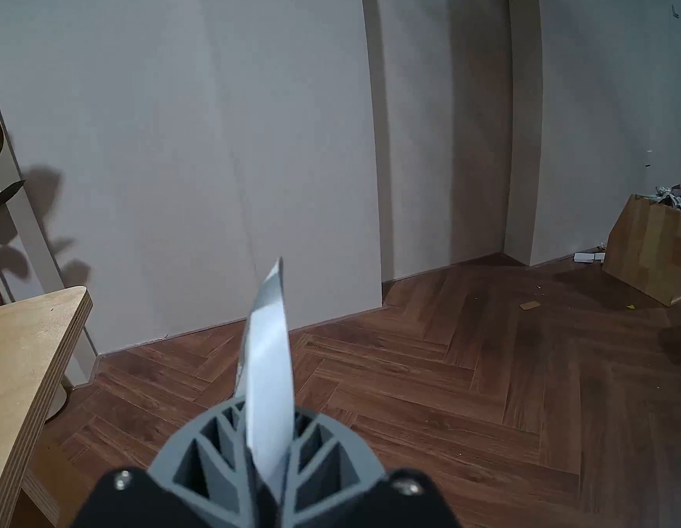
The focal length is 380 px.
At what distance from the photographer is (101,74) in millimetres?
1157

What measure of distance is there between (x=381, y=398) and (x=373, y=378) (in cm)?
9.6

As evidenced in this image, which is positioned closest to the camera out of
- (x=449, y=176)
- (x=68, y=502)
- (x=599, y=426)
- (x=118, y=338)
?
(x=68, y=502)

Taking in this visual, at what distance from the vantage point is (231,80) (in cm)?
117.0

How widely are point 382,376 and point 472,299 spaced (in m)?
0.62

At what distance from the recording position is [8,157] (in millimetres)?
1092

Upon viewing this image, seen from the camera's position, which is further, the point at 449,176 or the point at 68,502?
the point at 449,176

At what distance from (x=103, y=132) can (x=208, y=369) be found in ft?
3.14

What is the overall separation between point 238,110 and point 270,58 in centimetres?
19.2

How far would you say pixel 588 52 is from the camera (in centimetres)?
161.2

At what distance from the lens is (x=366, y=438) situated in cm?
103.7

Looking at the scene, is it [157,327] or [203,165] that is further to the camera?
[157,327]

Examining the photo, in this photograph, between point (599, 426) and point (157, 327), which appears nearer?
point (599, 426)

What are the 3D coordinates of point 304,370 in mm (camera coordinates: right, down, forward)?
(-117, 376, 1315)

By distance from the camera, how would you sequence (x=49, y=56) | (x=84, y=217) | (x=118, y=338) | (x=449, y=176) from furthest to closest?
(x=449, y=176) > (x=118, y=338) > (x=84, y=217) > (x=49, y=56)

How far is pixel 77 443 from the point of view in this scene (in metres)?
1.02

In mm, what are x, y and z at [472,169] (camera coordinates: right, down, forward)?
(615, -440, 1833)

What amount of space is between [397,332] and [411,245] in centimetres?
52.3

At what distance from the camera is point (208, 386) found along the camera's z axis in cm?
126.7

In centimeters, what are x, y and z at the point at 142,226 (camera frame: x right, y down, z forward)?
(-76.3, -15.8, 138.3)

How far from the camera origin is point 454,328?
4.876ft

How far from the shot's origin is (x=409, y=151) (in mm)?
1691

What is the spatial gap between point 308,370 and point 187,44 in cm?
121.9
